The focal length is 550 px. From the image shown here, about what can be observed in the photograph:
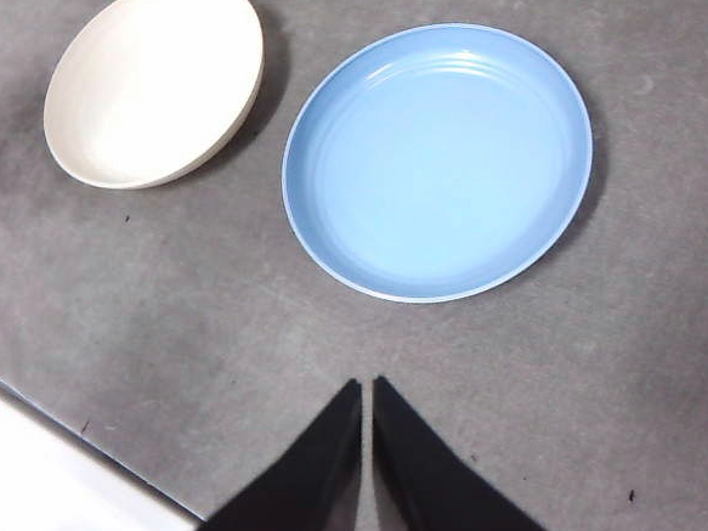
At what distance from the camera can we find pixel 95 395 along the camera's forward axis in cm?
39.2

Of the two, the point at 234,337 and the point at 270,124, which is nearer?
the point at 234,337

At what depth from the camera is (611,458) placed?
290 mm

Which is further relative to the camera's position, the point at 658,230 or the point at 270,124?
the point at 270,124

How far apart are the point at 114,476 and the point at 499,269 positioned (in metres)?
0.283

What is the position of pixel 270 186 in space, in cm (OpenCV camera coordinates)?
(-6.3, -5.9, 41.0)

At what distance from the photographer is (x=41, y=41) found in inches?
21.37

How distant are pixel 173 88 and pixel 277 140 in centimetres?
11.2

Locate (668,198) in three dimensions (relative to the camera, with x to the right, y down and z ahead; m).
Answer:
(0.189, -0.040, 0.327)

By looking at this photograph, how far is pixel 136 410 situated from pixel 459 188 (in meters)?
0.265

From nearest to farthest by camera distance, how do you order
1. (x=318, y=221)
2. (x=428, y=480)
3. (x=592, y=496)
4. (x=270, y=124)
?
(x=428, y=480), (x=592, y=496), (x=318, y=221), (x=270, y=124)

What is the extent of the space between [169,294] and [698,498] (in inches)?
13.70

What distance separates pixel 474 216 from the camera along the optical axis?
35.3 centimetres

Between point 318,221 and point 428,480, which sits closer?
point 428,480

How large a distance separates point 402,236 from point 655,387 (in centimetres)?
17.0

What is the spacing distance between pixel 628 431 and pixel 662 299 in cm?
7.7

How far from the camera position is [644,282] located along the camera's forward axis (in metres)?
0.315

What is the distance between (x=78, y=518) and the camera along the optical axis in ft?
1.189

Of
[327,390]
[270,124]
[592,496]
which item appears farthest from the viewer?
[270,124]

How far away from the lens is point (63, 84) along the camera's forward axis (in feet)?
1.562

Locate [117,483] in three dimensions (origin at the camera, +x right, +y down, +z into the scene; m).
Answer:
(-0.155, 0.142, 0.364)

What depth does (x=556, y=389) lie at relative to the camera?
309 millimetres

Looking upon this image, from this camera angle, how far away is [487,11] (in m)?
0.409
